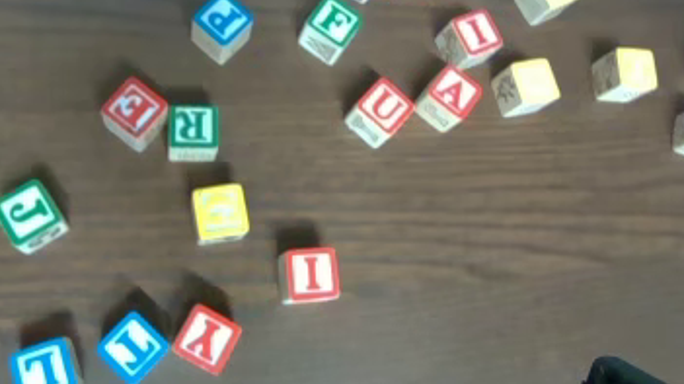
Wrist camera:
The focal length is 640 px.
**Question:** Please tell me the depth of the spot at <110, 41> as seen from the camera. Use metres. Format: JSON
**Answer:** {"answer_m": 0.409}

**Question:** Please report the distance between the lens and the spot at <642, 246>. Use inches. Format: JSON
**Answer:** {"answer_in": 19.1}

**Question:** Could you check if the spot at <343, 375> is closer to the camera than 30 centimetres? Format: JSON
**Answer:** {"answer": false}

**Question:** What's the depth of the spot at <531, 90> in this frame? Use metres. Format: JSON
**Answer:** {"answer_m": 0.450}

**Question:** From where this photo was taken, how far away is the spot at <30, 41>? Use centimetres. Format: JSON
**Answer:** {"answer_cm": 39.5}

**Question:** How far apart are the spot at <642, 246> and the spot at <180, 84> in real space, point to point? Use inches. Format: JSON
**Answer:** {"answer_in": 13.7}

